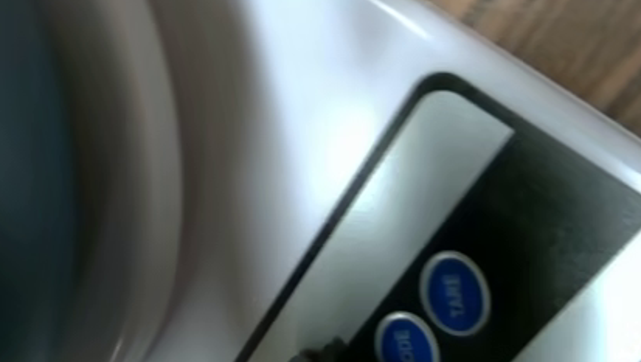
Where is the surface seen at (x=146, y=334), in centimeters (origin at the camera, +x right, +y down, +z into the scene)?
(-3.1, 2.7, 8.9)

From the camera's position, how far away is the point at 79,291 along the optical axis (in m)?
0.083

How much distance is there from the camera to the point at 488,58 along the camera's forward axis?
7.2 cm

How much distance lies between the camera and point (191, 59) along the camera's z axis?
3.37 inches

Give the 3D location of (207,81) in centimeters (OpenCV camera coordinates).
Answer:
(-1.9, -1.7, 8.6)

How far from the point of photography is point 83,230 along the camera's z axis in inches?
3.16

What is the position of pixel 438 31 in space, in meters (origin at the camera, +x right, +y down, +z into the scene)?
(0.017, -0.021, 0.073)

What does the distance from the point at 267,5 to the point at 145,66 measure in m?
0.021

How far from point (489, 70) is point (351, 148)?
23 mm

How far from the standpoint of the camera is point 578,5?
0.084 meters

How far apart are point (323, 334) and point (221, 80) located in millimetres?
48

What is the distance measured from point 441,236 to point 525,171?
1.6 centimetres

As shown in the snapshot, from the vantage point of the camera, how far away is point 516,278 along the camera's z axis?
7.9 centimetres

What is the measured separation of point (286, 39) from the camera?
0.080 metres

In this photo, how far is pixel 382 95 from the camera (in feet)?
0.252

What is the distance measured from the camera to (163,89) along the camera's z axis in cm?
7.9

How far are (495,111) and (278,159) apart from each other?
35 mm

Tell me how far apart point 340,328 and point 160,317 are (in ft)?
0.106
